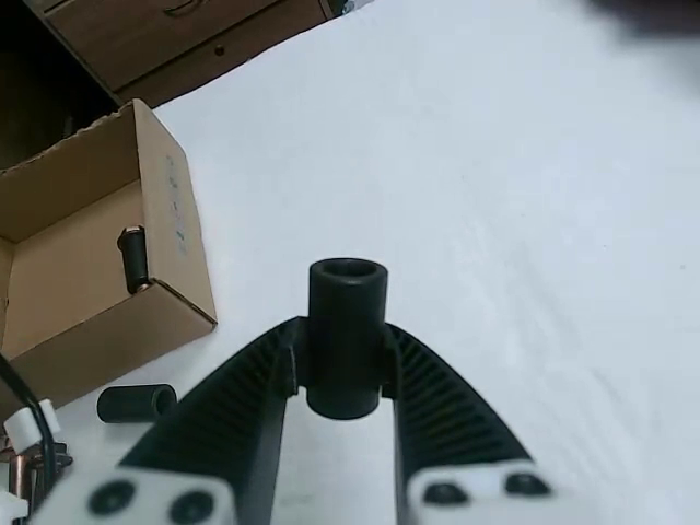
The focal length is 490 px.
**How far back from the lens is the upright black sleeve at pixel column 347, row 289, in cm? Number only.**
12.1

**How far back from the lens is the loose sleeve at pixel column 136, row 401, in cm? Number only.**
24.1

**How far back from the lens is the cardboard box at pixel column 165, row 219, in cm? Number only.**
26.8

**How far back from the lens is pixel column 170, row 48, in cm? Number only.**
107.2

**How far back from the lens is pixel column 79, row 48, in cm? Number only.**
101.8

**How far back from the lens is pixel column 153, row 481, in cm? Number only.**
7.7

